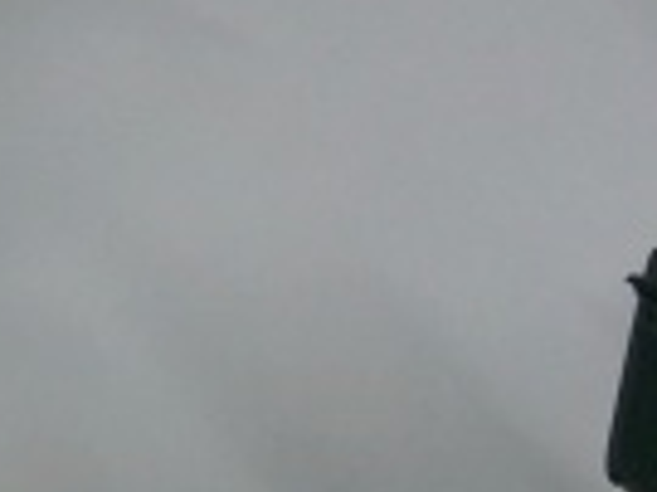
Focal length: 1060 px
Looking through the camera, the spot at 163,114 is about 27 centimetres away.
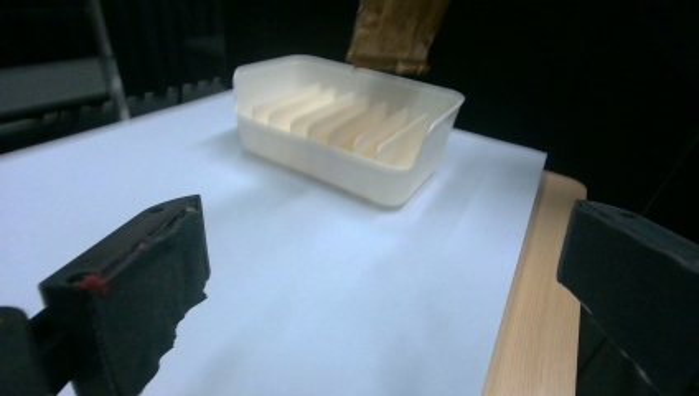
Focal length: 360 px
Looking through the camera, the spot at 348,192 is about 38 centimetres away.
